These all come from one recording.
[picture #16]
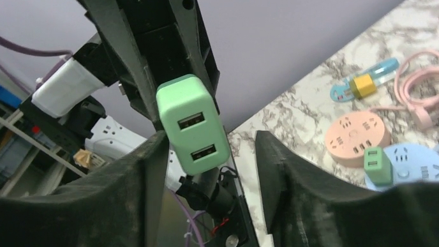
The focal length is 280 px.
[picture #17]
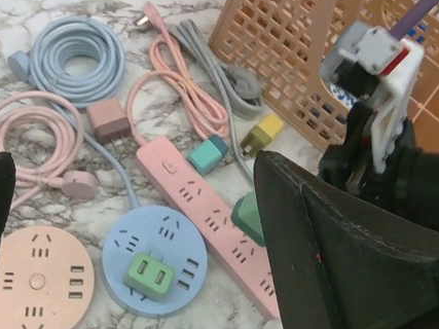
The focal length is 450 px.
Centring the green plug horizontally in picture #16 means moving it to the left.
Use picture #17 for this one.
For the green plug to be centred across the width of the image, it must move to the right.
